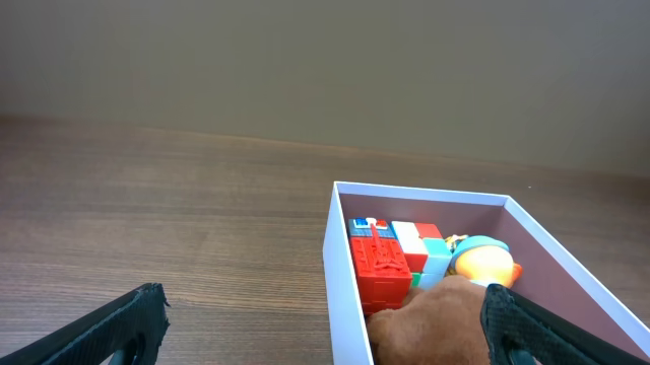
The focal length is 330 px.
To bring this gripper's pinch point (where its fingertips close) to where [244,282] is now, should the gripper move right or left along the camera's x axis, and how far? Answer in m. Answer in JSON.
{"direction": "left", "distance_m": 0.078}

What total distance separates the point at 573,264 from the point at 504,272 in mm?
51

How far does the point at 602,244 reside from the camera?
0.461 metres

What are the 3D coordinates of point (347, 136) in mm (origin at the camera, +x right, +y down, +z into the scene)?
(42, -91, 634)

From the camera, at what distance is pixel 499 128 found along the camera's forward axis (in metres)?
0.636

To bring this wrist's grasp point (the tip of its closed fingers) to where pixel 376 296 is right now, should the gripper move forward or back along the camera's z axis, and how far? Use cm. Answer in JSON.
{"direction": "forward", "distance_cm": 16.8}

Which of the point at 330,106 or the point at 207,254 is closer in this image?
the point at 207,254

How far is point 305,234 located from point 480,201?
0.199m

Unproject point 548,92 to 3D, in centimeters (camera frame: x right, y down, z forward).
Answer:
(41.1, -16.8, 60.1)

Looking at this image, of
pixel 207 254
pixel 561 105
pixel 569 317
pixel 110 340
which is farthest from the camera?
pixel 561 105

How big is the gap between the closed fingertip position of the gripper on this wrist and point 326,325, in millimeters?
214

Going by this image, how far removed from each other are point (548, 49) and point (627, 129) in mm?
262

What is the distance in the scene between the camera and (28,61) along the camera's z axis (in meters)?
0.542

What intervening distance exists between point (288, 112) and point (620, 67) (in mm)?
598

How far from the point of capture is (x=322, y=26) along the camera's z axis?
53.2cm

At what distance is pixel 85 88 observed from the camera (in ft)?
1.867

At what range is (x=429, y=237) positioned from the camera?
1.086 feet

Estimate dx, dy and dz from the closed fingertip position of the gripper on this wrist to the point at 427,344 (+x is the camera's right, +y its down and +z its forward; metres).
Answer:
(0.062, 0.064, 0.104)

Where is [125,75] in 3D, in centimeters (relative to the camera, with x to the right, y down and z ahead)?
(-34.4, -18.6, 56.0)

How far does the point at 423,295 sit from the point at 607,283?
0.308 meters

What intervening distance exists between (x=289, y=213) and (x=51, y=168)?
33.1cm

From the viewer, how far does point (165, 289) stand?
0.298 meters

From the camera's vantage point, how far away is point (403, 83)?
0.584 meters

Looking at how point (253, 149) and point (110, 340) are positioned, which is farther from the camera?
point (253, 149)

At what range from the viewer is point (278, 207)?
433mm

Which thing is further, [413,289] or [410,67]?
[410,67]

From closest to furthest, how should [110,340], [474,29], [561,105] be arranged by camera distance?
[110,340], [474,29], [561,105]
